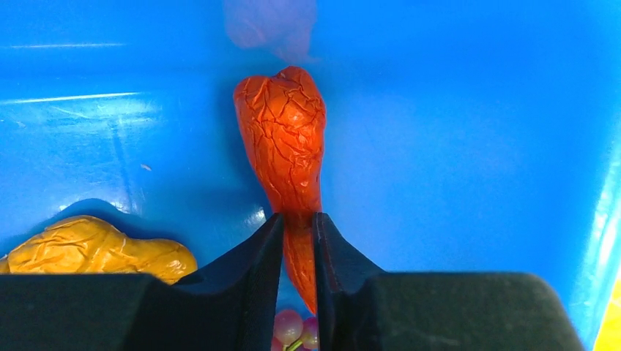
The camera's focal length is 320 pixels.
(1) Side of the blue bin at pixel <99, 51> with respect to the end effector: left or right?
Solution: left
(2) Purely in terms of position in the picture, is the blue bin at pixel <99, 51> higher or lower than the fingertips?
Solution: higher
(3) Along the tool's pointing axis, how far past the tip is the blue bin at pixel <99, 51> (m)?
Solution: around 0.036 m
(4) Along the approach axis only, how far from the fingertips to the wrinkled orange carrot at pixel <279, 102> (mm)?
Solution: around 18 mm
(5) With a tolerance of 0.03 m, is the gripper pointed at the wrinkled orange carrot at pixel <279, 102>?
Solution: no
